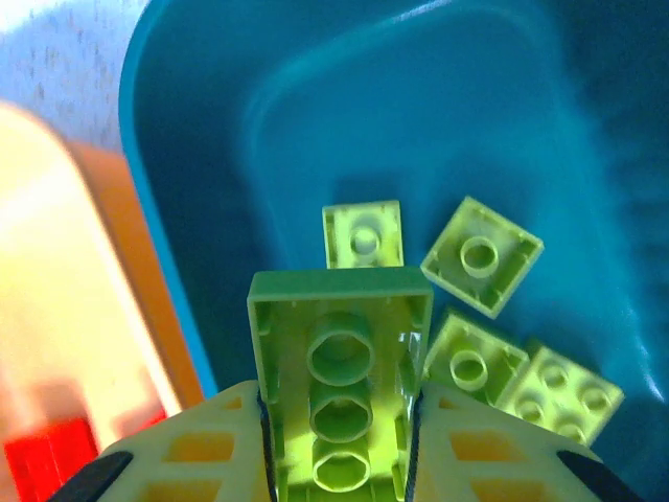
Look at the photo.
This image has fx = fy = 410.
- Can you tell if the teal tray located at [418, 104] is more than 10 inches away from the camera?
- no
- Which is at less depth: the point at [415, 199] or the point at [172, 301]?
- The point at [172, 301].
- The point at [395, 67] — depth?
- Its depth is about 6.7 inches.
- How much is the distance from the teal tray located at [418, 104] to the point at [567, 332]?
- Roughly 4.4 inches.
- Does the point at [567, 332] fall at a range of less than 10 inches from the camera?
- yes
- Quick check: how far is the point at [395, 67] from the point at [296, 377]?
- Roughly 5.5 inches in a straight line.
- By how much does the camera's distance to the point at [576, 382] exceed its distance to the point at [296, 377]?
- Estimated 2.7 inches.
- Find the depth of the point at [601, 296].
- Roughly 6.4 inches.
